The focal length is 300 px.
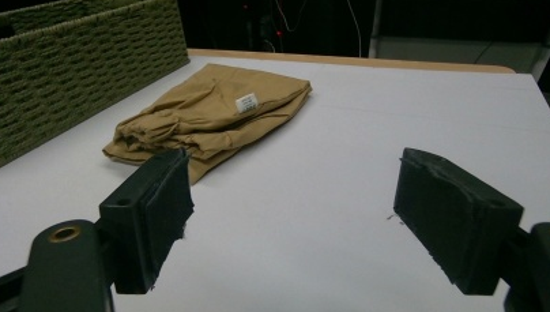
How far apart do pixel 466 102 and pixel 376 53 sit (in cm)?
139.2

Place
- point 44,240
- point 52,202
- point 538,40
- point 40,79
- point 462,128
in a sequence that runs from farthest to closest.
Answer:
point 538,40 → point 40,79 → point 462,128 → point 52,202 → point 44,240

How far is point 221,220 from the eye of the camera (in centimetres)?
23.4

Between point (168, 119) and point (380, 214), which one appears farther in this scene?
point (168, 119)

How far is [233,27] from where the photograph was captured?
66.01 inches

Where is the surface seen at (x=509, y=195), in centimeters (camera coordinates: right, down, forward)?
(17.8, 3.0, 22.7)

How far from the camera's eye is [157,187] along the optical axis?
7.5 centimetres

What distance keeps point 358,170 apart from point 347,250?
0.087 meters

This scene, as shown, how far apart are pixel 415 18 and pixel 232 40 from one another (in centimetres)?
97.8

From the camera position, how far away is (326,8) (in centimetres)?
151.3

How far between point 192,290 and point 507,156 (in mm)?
283

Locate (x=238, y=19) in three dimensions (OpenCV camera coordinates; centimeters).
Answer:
(-20.0, -75.7, 163.7)

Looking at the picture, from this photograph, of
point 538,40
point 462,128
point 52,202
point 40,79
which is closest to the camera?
point 52,202

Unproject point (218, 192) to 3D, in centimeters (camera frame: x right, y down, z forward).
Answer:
(-5.0, 3.2, 26.0)

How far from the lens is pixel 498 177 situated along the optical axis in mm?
243

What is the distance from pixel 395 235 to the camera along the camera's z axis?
0.209m

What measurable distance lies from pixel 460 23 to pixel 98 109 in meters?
1.595

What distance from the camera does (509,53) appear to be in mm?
1382

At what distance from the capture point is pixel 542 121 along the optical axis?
0.996 feet

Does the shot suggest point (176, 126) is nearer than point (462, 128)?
Yes

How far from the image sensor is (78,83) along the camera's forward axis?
37.6 centimetres

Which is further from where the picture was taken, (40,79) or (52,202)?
(40,79)

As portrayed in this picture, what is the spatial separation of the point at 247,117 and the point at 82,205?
0.574 ft
